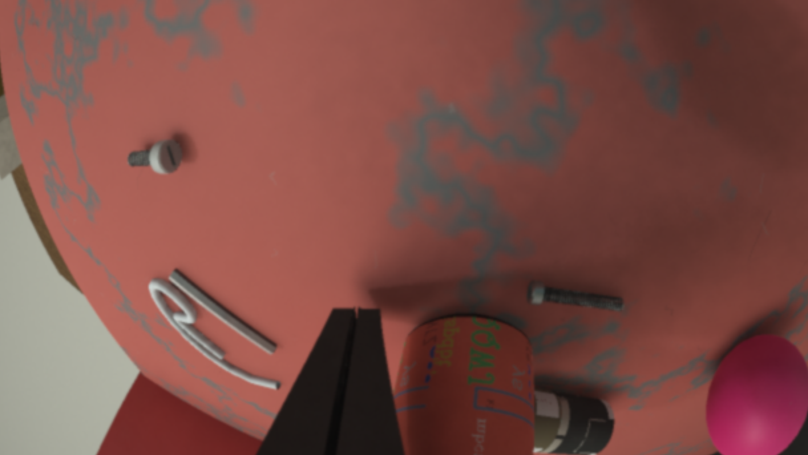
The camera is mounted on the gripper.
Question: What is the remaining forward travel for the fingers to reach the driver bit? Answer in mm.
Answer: 32 mm.

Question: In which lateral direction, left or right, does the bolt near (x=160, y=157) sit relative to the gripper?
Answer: Left.

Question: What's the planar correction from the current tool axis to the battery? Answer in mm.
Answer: Right 97 mm, down 51 mm.

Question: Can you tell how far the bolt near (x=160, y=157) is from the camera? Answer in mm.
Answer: 78 mm.

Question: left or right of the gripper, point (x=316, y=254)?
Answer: Left.

